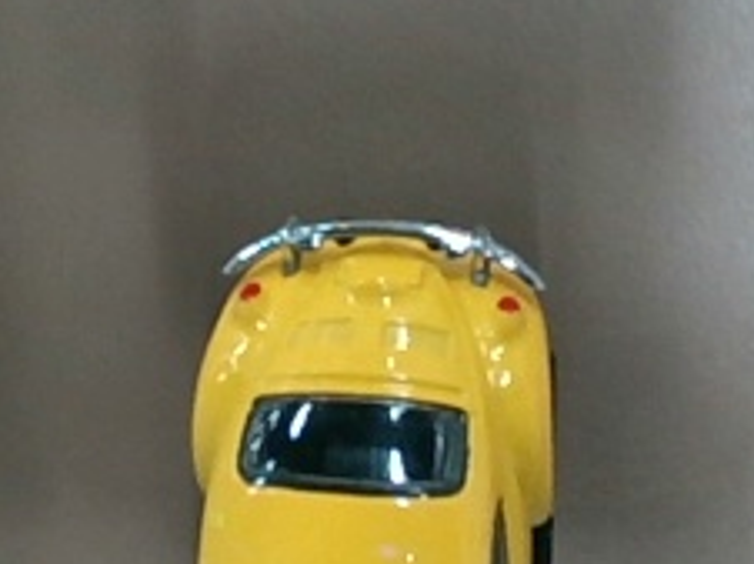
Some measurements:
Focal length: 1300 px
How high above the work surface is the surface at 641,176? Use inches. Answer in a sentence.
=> Its height is 0.0 inches.
